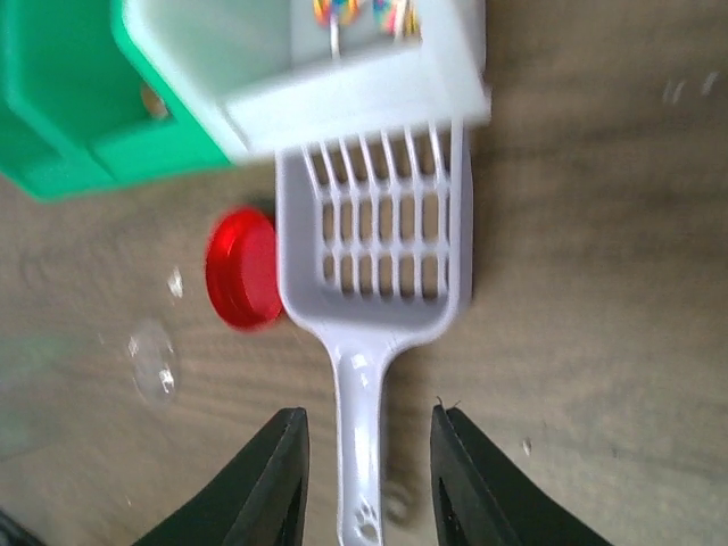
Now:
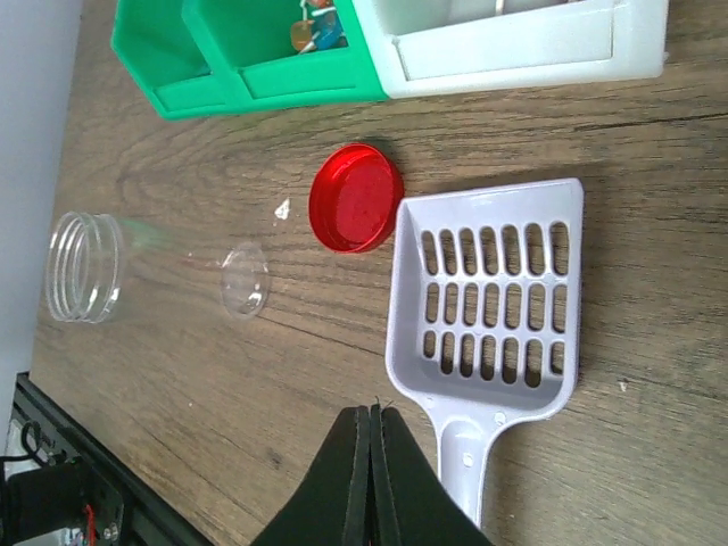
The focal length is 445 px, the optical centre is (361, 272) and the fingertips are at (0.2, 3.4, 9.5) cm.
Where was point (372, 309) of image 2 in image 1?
[277, 385]
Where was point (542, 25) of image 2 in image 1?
[358, 73]
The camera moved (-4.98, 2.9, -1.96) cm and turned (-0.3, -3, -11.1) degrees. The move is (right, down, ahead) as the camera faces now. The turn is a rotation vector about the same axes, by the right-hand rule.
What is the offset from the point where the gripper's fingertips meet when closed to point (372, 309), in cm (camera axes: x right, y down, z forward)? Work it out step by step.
In image 1: (277, 385)
Lens distortion: small
Corrected for the turn = (277, 385) rotated by (0.3, 3, 11.1) degrees = (281, 366)
Parallax in x = 281 - 372 = -91 px
Pixels from centre = 281 - 361 = -80 px
Depth = (focal length * move right - pixels from centre * move ahead) / parallax = (445 * (-4.98) - (-80) * (-1.96)) / (-91) = (-2216.1 - 156.8) / (-91) = -2372.9 / (-91) = 26.1 cm
Right of the camera = (x - centre x) * depth / focal length = (372 - 361) * 26.1 / 445 = 0.6 cm
Down from the camera = (y - centre y) * depth / focal length = (309 - 272) * 26.1 / 445 = 2.2 cm
From the fingertips = (right, down, depth) - fingertips = (0.6, 2.2, 26.1) - (0.2, 3.4, 9.5) = (0.4, -1.2, 16.6) cm
If I closed now, would that point be between the fingertips? no
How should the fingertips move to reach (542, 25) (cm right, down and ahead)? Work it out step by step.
In image 1: (358, 73)
Lens distortion: small
Corrected for the turn = (358, 73) rotated by (0.3, 3, 11.1) degrees = (420, 75)
Parallax in x = 420 - 542 = -122 px
Pixels from centre = 420 - 361 = 59 px
Depth = (focal length * move right - pixels from centre * move ahead) / parallax = (445 * (-4.98) - 59 * (-1.96)) / (-122) = (-2216.1 - (-115.64)) / (-122) = -2100.46 / (-122) = 17.2 cm
Right of the camera: about 7.1 cm
Down from the camera: about -9.7 cm
From the fingertips = (right, down, depth) - fingertips = (7.1, -9.7, 17.2) - (0.2, 3.4, 9.5) = (6.9, -13.1, 7.7) cm
If I closed now, would that point be between the fingertips? no
